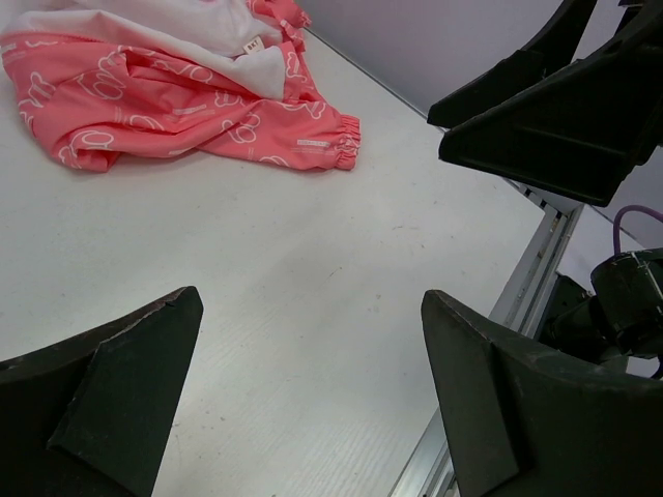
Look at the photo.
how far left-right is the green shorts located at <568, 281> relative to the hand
Not in the image
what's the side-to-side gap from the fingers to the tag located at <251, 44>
Left 8.1 cm
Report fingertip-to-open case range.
Can't see any open case
